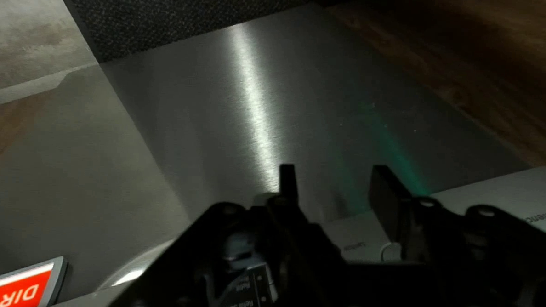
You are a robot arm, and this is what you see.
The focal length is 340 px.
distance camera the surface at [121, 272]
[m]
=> 0.284 meters.
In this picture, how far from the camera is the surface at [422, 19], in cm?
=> 61.1 centimeters.
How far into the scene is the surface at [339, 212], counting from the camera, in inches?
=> 11.2 inches.
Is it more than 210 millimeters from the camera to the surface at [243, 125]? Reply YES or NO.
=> YES.
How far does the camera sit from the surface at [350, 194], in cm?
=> 29.8 centimeters.
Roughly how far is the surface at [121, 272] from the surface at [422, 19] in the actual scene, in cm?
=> 62.0 centimeters.
